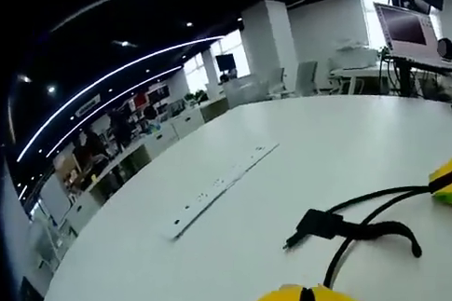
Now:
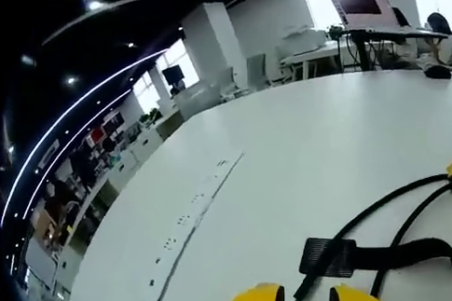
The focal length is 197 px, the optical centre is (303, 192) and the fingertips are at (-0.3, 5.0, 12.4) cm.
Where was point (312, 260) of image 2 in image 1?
[307, 223]
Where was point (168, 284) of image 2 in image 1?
[191, 224]
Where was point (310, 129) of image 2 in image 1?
[338, 136]
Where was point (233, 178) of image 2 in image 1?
[266, 161]
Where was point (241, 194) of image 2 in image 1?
[270, 172]
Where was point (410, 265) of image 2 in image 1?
[375, 239]
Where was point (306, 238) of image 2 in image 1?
[308, 208]
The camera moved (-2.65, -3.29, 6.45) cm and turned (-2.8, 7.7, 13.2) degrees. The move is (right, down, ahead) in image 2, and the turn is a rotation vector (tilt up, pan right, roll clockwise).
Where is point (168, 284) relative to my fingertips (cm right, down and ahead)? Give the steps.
In image 1: (191, 224)
Lens distortion: too large to triangulate
Estimated depth ≈ 18.0 cm
Right of the camera ≈ -16.7 cm
Down from the camera ≈ 11.4 cm
From the fingertips = (right, down, depth) − fingertips = (-16.7, 11.4, 18.0) − (-0.3, 5.0, 12.4) = (-16.4, 6.4, 5.6) cm
Between the fingers? no
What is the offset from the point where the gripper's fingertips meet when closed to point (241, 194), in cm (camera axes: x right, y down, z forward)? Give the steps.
In image 1: (270, 172)
Lens distortion: small
Without the rotation = (270, 172) rotated by (2.8, -7.7, -13.2) degrees = (237, 173)
Disparity in y = 173 − 194 = -21 px
Pixels from centre = 173 − 192 = -19 px
Depth = (focal length × move down − pixels from centre × move ahead) ÷ disparity = (197 × (-3.29) − (-19) × 6.45) ÷ (-21) = (-648.13 − (-122.55)) ÷ (-21) = -525.58 ÷ (-21) = 25.0 cm
Right of the camera ≈ -8.1 cm
Down from the camera ≈ 0.3 cm
From the fingertips = (right, down, depth) − fingertips = (-8.1, 0.3, 25.0) − (-0.3, 5.0, 12.4) = (-7.8, -4.7, 12.6) cm
Between the fingers? no
